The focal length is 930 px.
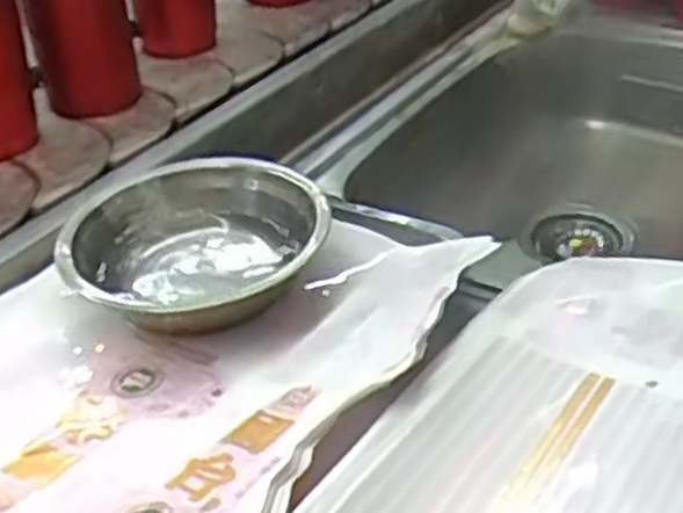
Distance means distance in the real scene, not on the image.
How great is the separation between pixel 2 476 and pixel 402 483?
0.671ft

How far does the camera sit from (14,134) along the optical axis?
76.9 cm

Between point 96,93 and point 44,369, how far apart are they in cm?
35.2

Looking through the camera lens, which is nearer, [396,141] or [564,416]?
[564,416]

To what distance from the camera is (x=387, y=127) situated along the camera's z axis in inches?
34.50

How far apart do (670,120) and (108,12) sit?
56.5 cm

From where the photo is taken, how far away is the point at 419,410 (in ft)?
1.584

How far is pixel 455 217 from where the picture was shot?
36.09 inches

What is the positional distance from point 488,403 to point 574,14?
659 mm

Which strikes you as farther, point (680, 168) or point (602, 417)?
point (680, 168)

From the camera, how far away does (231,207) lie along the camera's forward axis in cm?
65.0

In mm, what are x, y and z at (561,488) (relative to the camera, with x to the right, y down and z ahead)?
(106, 111, 445)

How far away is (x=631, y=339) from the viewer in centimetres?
52.6

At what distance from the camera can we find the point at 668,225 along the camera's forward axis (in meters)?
0.862

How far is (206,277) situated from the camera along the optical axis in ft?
1.921

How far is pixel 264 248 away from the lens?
63.1 centimetres

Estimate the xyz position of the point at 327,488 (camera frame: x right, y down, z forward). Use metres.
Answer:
(-0.007, 0.109, 0.438)

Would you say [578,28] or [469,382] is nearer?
[469,382]

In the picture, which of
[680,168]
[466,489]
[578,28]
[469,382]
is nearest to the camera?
[466,489]

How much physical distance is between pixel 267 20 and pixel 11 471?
70.0cm

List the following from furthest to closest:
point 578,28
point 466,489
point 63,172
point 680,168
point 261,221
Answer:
point 578,28 > point 680,168 > point 63,172 > point 261,221 > point 466,489

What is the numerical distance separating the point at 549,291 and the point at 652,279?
73 mm

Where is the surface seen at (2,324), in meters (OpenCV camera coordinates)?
(-0.215, 0.043, 0.593)
